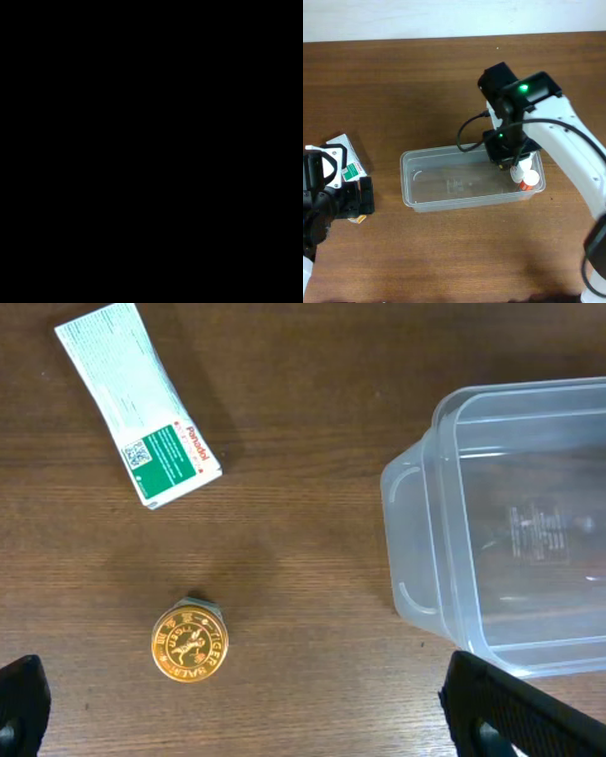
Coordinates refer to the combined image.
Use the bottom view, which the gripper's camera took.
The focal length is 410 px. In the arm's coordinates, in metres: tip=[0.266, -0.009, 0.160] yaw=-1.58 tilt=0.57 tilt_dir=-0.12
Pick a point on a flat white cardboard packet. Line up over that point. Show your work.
Flat white cardboard packet: pixel (137, 404)
Where the gripper would land: (230, 613)
Offset right in the picture ~ -0.056 m
Offset up in the picture ~ 0.124 m
Picture right, in the arm's axes = (cos(yaw), sin(yaw)) = (cos(-1.58), sin(-1.58)) = (-0.009, -1.000)
Picture up, in the arm's axes = (-sin(yaw), cos(yaw)) = (1.000, -0.009)
Move = offset right * picture right + offset up * picture up = -0.056 * (-0.009, -1.000) + 0.124 * (1.000, -0.009) = (0.125, 0.055) m
Goal = tip + move = (0.266, -0.009) + (0.125, 0.055) = (0.391, 0.046) m
Distance to move = sqrt(0.125**2 + 0.055**2) = 0.137 m
Lined up before the move (within 0.02 m)? 0.137 >= 0.02, so no
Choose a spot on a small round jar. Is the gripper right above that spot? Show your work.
Small round jar: pixel (188, 646)
Where the gripper would land: (230, 613)
Offset right in the picture ~ -0.022 m
Offset up in the picture ~ -0.012 m
Picture right, in the arm's axes = (cos(yaw), sin(yaw)) = (cos(-1.58), sin(-1.58)) = (-0.009, -1.000)
Picture up, in the arm's axes = (-sin(yaw), cos(yaw)) = (1.000, -0.009)
Move = offset right * picture right + offset up * picture up = -0.022 * (-0.009, -1.000) + (-0.012) * (1.000, -0.009) = (-0.012, 0.022) m
Goal = tip + move = (0.266, -0.009) + (-0.012, 0.022) = (0.254, 0.013) m
Distance to move = sqrt((-0.012)**2 + 0.022**2) = 0.025 m
Lined up (within 0.02 m)? 0.025 >= 0.02, so no
